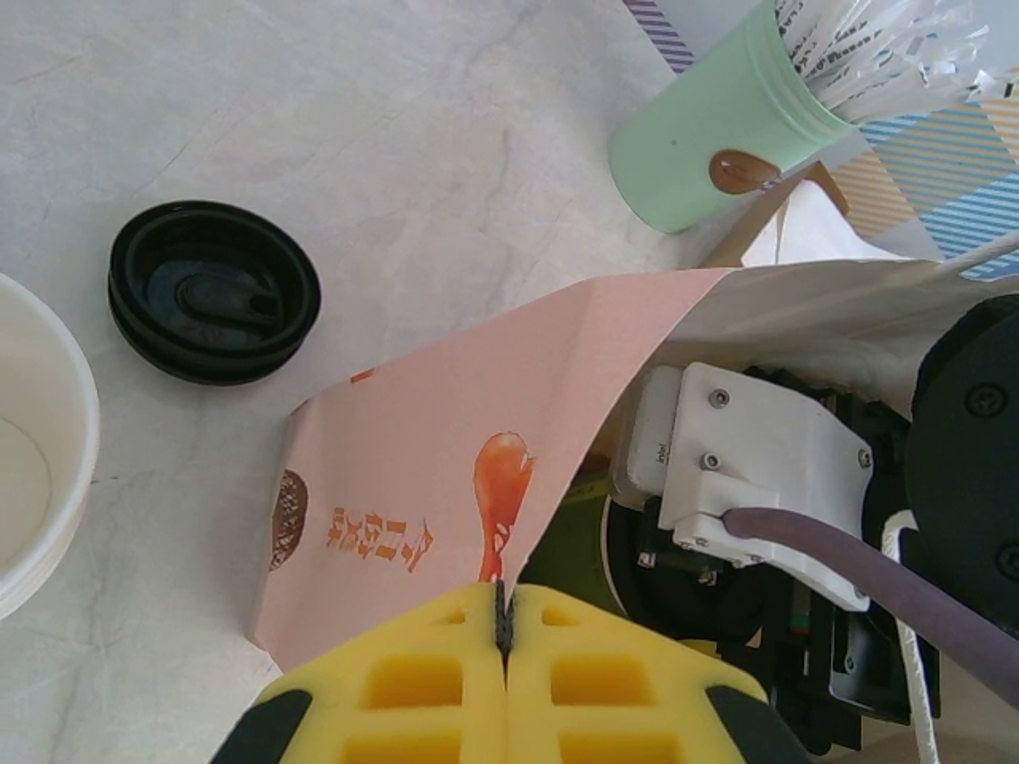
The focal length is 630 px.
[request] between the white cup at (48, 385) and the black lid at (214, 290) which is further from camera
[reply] the black lid
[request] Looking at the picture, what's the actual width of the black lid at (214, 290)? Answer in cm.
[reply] 8.9 centimeters
